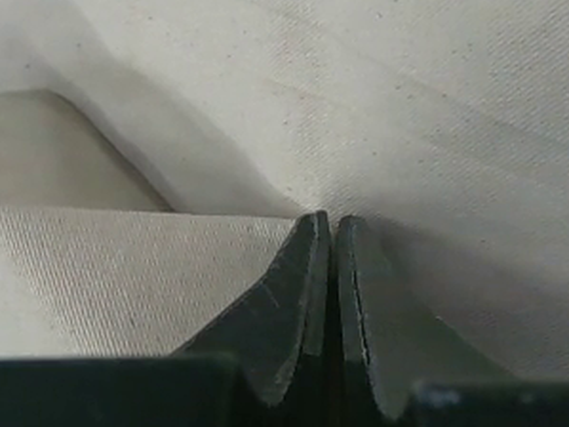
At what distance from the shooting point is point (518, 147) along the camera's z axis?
12.3 centimetres

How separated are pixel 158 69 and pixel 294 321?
10.0cm

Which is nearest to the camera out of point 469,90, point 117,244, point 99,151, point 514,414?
point 514,414

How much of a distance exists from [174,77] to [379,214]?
60mm

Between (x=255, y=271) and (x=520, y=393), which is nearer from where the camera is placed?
(x=520, y=393)

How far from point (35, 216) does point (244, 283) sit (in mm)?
42

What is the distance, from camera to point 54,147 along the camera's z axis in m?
0.178

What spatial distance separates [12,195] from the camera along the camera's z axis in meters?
0.159

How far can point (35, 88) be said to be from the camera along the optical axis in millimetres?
203

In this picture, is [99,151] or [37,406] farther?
[99,151]

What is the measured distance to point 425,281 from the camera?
143 millimetres

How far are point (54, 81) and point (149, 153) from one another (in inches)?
1.55

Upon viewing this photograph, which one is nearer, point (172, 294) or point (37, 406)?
point (37, 406)

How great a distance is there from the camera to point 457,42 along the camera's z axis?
124 mm

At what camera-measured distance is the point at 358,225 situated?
0.134 metres

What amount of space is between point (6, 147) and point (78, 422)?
0.484 feet

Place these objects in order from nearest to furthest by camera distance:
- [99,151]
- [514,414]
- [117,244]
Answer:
[514,414] < [117,244] < [99,151]

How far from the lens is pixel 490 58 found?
0.397 feet

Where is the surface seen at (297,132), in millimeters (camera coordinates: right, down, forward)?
(3, -17, 153)

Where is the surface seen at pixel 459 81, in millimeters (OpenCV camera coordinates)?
(30, -23, 126)

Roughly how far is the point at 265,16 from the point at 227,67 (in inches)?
0.63

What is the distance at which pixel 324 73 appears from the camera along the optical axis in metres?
0.144

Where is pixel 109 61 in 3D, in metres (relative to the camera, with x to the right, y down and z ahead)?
(-0.043, -0.038, 0.186)
